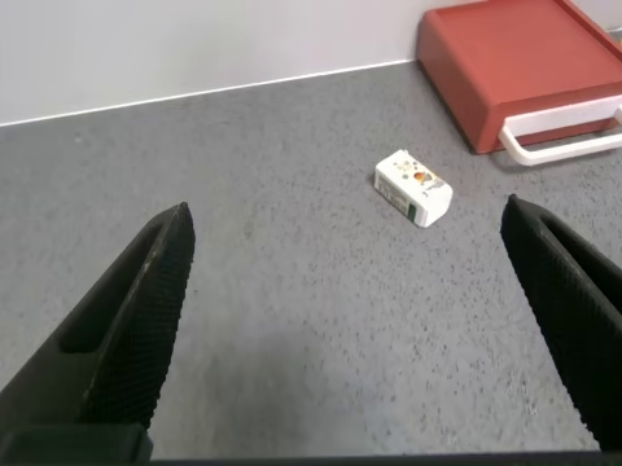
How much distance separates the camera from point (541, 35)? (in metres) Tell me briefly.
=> Measured from the camera, point (541, 35) is 0.526 m away.
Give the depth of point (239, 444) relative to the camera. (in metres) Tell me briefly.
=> The camera's distance to point (239, 444) comes out to 0.345 m.
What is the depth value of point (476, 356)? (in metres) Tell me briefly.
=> The distance from the camera to point (476, 356) is 0.372 m.
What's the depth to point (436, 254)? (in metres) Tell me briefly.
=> Point (436, 254) sits 0.437 m from the camera.
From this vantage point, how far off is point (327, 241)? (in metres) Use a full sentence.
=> Relative to the camera, point (327, 241) sits at a depth of 0.456 m.
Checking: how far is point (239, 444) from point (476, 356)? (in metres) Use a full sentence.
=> The real-world distance between point (239, 444) and point (476, 356) is approximately 0.219 m.
